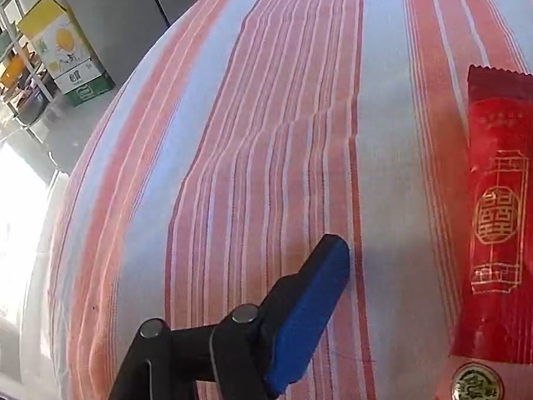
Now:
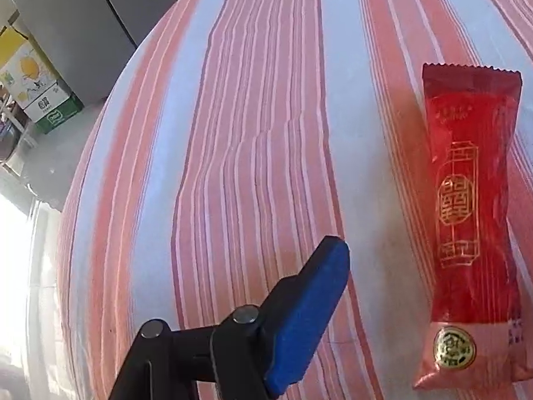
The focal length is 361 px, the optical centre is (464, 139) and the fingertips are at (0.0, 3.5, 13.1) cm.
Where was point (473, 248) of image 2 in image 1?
[513, 273]
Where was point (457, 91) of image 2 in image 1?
[506, 96]
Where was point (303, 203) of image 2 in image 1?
[319, 201]
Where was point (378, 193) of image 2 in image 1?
[405, 201]
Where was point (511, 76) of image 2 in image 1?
out of view
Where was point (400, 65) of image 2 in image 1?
[443, 69]
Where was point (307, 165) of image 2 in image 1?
[329, 161]
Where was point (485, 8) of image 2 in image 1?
out of view
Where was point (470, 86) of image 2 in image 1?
[520, 94]
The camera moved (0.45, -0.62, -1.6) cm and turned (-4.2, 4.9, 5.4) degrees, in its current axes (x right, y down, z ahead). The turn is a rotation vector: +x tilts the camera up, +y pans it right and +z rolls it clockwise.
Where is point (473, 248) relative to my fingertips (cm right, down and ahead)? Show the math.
In image 1: (513, 273)
Lens distortion: too large to triangulate
Depth by eye ≈ 11.3 cm
Right of the camera = (x - centre x) * depth / focal length = (473 - 464) * 11.3 / 361 = 0.3 cm
Down from the camera = (y - centre y) * depth / focal length = (248 - 139) * 11.3 / 361 = 3.4 cm
From the fingertips = (right, down, depth) - fingertips = (0.3, 3.4, 11.3) - (0.0, 3.5, 13.1) = (0.3, -0.1, -1.8) cm
If I closed now, would that point be between the fingertips? yes
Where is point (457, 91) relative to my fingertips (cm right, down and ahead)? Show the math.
In image 1: (506, 96)
Lens distortion: small
With the camera's turn undone = (506, 96) rotated by (4.2, -4.9, -5.4) degrees = (470, 67)
Parallax in y = 67 - 91 = -24 px
Pixels from centre = 67 - 139 = -72 px
Depth = (focal length * move down - pixels from centre * move ahead) / parallax = (361 * (-0.62) - (-72) * (-1.6)) / (-24) = (-223.82 - 115.2) / (-24) = -339.02 / (-24) = 14.1 cm
Right of the camera = (x - centre x) * depth / focal length = (457 - 464) * 14.1 / 361 = -0.3 cm
Down from the camera = (y - centre y) * depth / focal length = (91 - 139) * 14.1 / 361 = -1.9 cm
From the fingertips = (right, down, depth) - fingertips = (-0.3, -1.9, 14.1) - (0.0, 3.5, 13.1) = (-0.3, -5.4, 1.0) cm
If I closed now, would that point be between the fingertips? no
